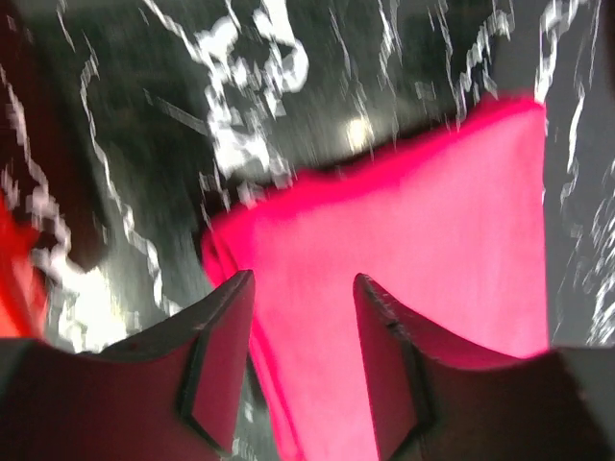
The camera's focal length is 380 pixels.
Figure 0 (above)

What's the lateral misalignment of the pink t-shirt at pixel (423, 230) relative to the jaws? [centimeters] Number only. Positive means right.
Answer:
6.9
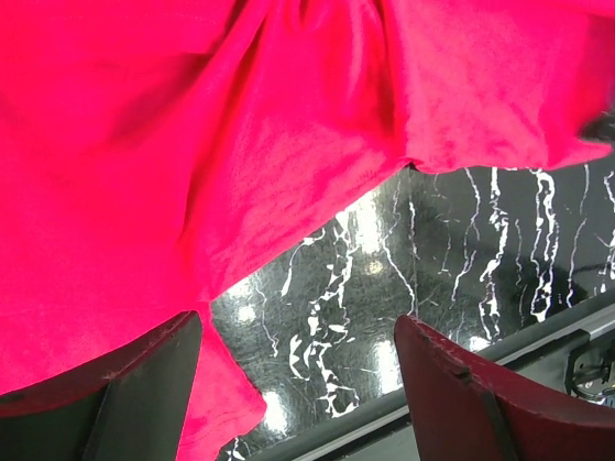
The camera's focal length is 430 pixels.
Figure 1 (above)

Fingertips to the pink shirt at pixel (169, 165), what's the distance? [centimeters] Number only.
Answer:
11.6
